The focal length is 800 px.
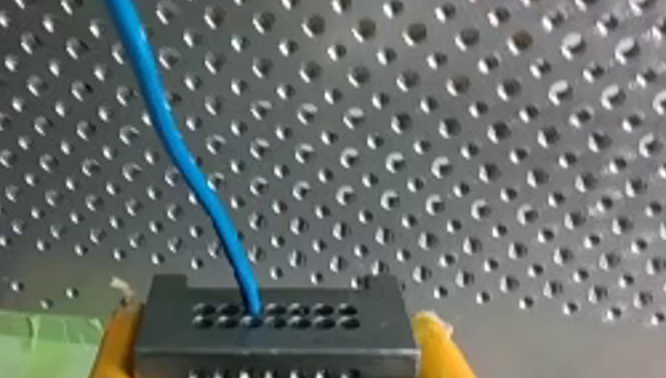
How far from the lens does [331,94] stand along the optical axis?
13.31 inches

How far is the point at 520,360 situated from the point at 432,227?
91 millimetres

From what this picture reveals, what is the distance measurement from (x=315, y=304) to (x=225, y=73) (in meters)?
0.218

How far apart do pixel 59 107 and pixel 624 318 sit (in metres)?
0.275

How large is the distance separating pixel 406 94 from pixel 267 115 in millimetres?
59

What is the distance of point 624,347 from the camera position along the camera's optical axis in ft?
1.289

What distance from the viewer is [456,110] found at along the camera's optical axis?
33.4 cm

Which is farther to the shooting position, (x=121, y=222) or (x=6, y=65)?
(x=121, y=222)

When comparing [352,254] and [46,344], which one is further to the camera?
[46,344]

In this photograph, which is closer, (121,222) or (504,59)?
(504,59)

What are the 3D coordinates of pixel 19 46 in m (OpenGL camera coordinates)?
(-0.133, 0.061, -0.334)

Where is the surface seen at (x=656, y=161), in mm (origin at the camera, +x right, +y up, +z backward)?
(131, 11, -339)

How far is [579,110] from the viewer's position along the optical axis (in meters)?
0.332

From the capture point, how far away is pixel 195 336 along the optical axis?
0.121 meters

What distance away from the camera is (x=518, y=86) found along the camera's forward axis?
0.328 m

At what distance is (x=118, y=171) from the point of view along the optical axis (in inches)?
14.33

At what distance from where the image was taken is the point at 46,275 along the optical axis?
0.402m
